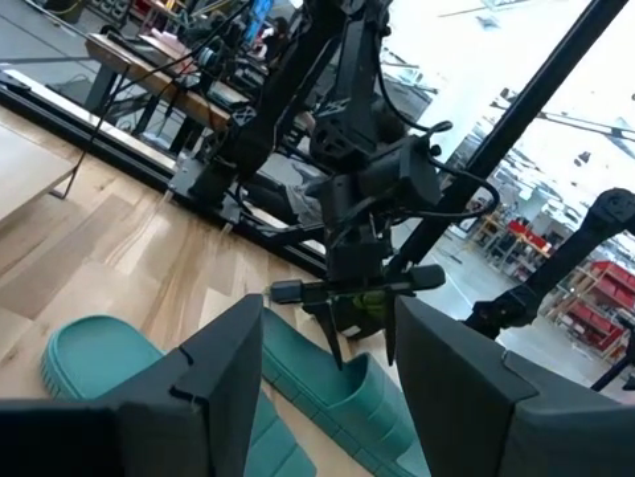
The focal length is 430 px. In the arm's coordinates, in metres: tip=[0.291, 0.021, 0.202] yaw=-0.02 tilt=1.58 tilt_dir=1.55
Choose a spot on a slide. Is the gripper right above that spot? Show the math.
Slide: pixel (351, 399)
Going straight down, the gripper lands: below the picture
Gap right in the picture ≈ 0.164 m
Gap up in the picture ≈ 0.256 m
Picture right, in the arm's axes = (cos(yaw), sin(yaw)) = (cos(-0.02), sin(-0.02)) = (1.000, -0.020)
Picture up, in the arm's axes = (-sin(yaw), cos(yaw)) = (0.020, 1.000)
Move = gap right × picture right + gap up × picture up = 0.164 × (1.000, -0.020) + 0.256 × (0.020, 1.000) = (0.169, 0.253) m
Target = tip + move = (0.291, 0.021) + (0.169, 0.253) = (0.460, 0.274) m
Length of the move = √(0.169² + 0.253²) = 0.304 m
Lined up (within 0.02 m)? 0.304 ≥ 0.02, so no
